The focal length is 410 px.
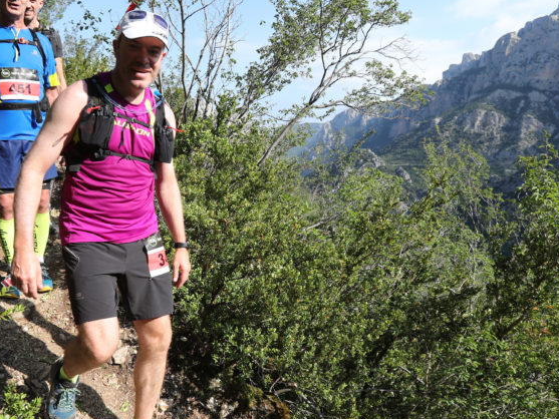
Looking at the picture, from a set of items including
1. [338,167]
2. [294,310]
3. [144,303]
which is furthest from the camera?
[338,167]

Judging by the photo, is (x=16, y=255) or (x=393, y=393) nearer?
(x=16, y=255)

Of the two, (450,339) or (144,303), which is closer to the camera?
(144,303)

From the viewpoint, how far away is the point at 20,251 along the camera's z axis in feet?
6.54

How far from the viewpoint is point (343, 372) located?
5297 mm

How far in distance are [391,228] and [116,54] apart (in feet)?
14.5

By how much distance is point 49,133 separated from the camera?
2278mm

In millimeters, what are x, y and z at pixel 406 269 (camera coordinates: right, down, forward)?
(1861, 893, 6280)

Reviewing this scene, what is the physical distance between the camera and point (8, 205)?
3.65m

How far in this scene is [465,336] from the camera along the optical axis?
5.50 m

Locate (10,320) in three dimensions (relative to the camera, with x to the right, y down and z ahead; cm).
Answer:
(-251, 103, 362)

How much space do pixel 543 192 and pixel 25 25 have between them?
19.7 ft

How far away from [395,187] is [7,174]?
638cm

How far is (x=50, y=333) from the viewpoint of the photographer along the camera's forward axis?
3827 mm

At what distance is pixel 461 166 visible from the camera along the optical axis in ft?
52.9

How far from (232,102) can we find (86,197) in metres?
3.15

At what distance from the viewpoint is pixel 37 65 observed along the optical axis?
365 cm

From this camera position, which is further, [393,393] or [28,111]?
[393,393]

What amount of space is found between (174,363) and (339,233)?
9.92 ft

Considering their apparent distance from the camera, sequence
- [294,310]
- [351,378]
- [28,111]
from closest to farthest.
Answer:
[28,111] < [294,310] < [351,378]

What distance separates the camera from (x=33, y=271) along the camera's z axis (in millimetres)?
2042

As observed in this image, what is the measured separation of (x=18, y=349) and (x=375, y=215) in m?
4.66

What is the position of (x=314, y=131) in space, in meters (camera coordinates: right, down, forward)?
(1.22, -2.89, 15.56)
